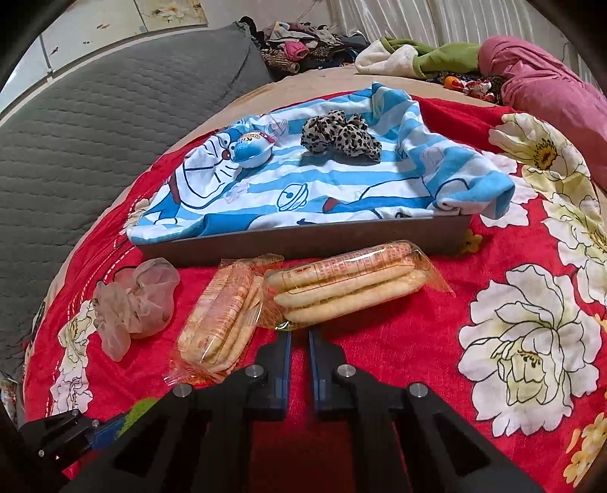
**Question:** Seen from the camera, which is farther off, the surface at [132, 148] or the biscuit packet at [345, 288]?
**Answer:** surface at [132, 148]

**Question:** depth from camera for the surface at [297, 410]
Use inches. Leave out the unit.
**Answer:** 3.9

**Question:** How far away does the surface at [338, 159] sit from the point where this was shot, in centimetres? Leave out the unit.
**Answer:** 23.9

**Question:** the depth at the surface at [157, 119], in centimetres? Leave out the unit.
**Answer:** 62.7

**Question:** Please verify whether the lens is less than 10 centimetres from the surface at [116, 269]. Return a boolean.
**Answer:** false

